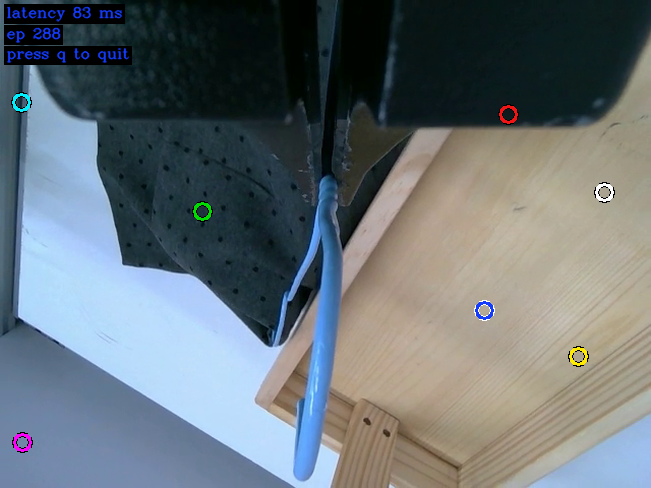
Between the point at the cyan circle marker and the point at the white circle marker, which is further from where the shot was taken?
the point at the cyan circle marker
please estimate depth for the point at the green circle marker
330 millimeters
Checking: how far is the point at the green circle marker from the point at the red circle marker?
318 millimeters
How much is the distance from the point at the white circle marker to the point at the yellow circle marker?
137 millimeters
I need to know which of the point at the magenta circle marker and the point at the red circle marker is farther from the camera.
the point at the magenta circle marker
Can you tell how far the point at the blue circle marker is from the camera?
323 millimeters
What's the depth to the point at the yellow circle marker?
317 millimeters
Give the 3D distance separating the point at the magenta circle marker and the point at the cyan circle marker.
410 millimeters
